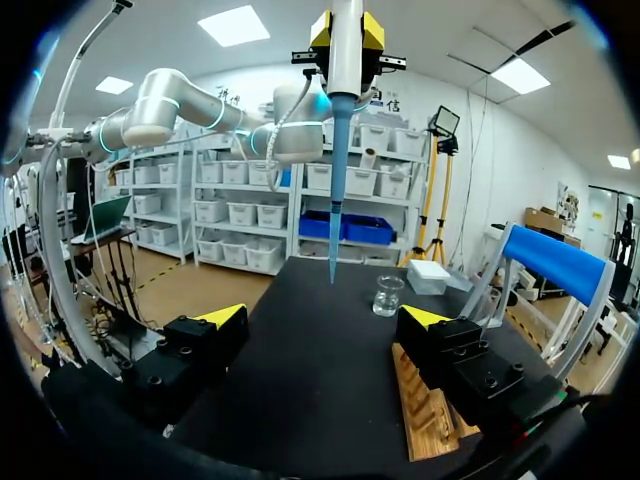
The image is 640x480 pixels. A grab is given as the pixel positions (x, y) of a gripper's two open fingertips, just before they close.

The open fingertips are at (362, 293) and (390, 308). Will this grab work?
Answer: No

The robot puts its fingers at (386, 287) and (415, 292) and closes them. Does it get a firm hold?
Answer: No

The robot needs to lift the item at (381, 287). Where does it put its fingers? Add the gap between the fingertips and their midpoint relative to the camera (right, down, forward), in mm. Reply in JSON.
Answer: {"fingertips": [[371, 289], [405, 296]], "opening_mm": 83, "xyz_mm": [150, 137, 469]}

